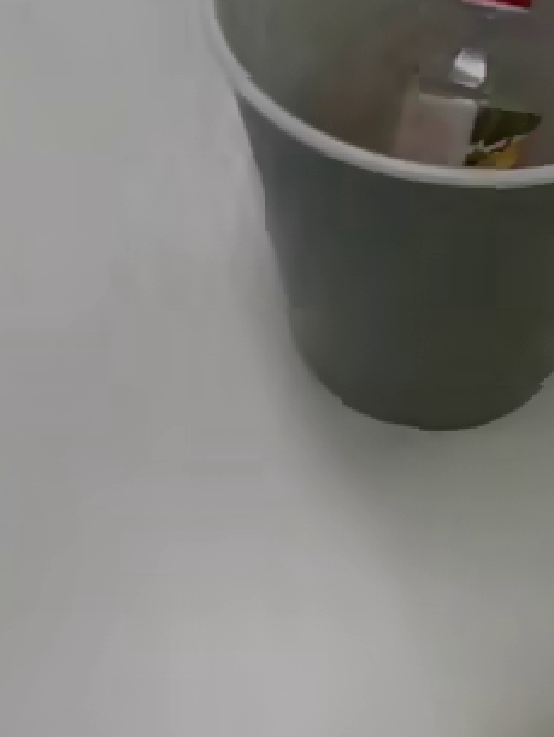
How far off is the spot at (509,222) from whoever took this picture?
32.7 cm.
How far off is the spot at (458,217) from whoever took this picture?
32.7 cm.
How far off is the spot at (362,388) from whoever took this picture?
48.7 cm.
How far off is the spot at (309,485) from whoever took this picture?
49.9 cm.
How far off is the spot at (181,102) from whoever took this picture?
64.5 cm.
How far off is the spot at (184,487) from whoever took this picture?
50.1 cm.
